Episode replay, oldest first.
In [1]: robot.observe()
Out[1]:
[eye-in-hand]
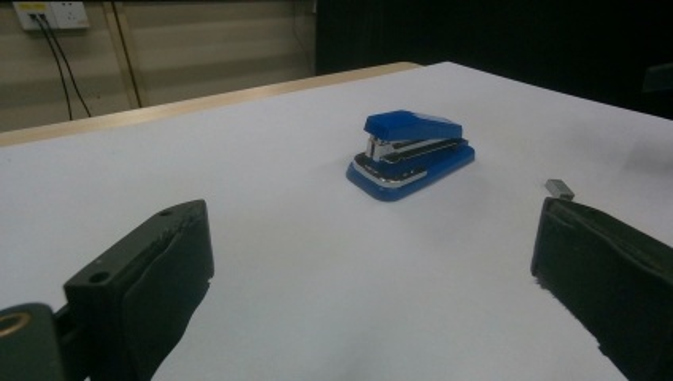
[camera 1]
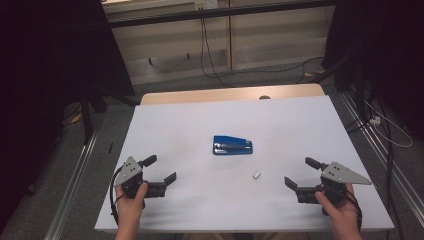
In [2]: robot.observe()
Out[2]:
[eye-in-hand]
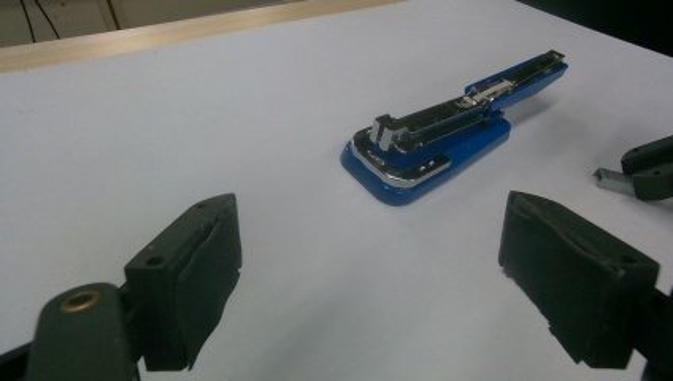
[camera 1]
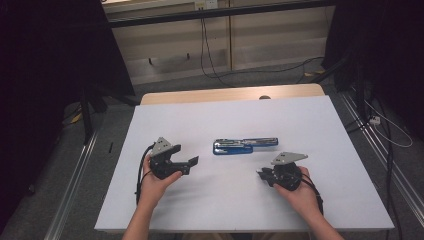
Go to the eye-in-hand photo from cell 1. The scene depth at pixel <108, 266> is 5.8 cm.
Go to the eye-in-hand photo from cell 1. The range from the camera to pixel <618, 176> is 33.9 cm.
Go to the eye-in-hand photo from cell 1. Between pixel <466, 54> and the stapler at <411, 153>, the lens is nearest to the stapler at <411, 153>.
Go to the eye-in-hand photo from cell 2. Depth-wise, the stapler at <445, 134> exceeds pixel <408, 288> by 5.0 cm.
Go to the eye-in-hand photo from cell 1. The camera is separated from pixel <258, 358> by 16.6 cm.
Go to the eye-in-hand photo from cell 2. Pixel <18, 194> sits 18.3 cm from the camera.
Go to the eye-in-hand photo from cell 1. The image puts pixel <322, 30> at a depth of 164.6 cm.
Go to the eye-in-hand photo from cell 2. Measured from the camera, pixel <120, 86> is 26.1 cm away.
